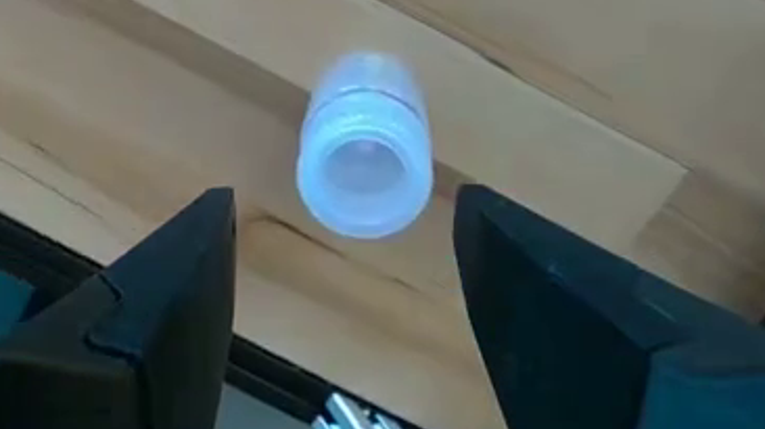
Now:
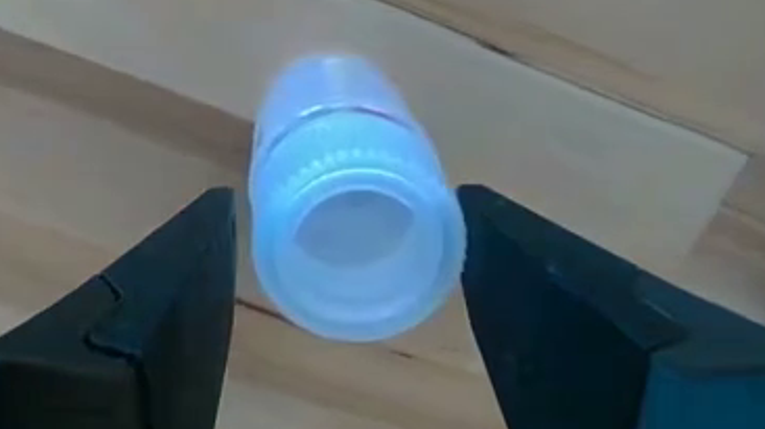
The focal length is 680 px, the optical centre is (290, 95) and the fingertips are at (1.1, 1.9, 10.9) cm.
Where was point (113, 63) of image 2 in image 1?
[219, 40]
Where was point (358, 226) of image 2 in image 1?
[362, 159]
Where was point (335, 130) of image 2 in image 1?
[361, 102]
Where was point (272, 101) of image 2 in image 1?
[325, 79]
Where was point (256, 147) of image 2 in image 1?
[308, 109]
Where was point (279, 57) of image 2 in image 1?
[334, 49]
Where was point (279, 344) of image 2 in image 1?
[305, 257]
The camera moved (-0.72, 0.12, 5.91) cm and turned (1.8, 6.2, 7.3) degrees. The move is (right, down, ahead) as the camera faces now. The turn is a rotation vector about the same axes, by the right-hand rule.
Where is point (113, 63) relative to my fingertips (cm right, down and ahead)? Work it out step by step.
Same point in image 1: (219, 40)
Lens distortion: small
With the camera's turn undone = (219, 40) rotated by (-1.8, -6.2, -7.3) degrees = (139, 75)
Parallax in x = 139 - 113 = 26 px
Pixels from centre = 139 - 290 = -151 px
Depth = (focal length * move right - pixels from centre * move ahead) / parallax = (680 * (-0.72) - (-151) * 5.91) / 26 = (-489.6 - (-892.41)) / 26 = 402.81 / 26 = 15.5 cm
Right of the camera = (x - centre x) * depth / focal length = (113 - 290) * 15.5 / 680 = -4.0 cm
Down from the camera = (y - centre y) * depth / focal length = (63 - 95) * 15.5 / 680 = -0.7 cm
From the fingertips = (right, down, depth) - fingertips = (-4.0, -0.7, 15.5) - (1.1, 1.9, 10.9) = (-5.1, -2.6, 4.6) cm
If I closed now, would that point be between the fingertips? no
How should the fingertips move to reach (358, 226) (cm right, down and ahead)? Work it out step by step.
Same point in image 1: (362, 159)
Lens distortion: small
With the camera's turn undone = (362, 159) rotated by (-1.8, -6.2, -7.3) degrees = (297, 175)
Parallax in x = 297 - 358 = -61 px
Pixels from centre = 297 - 290 = 7 px
Depth = (focal length * move right - pixels from centre * move ahead) / parallax = (680 * (-0.72) - 7 * 5.91) / (-61) = (-489.6 - 41.37) / (-61) = -530.97 / (-61) = 8.7 cm
Right of the camera = (x - centre x) * depth / focal length = (358 - 290) * 8.7 / 680 = 0.9 cm
Down from the camera = (y - centre y) * depth / focal length = (226 - 95) * 8.7 / 680 = 1.7 cm
From the fingertips = (right, down, depth) - fingertips = (0.9, 1.7, 8.7) - (1.1, 1.9, 10.9) = (-0.2, -0.2, -2.2) cm
If I closed now, would that point be between the fingertips? yes
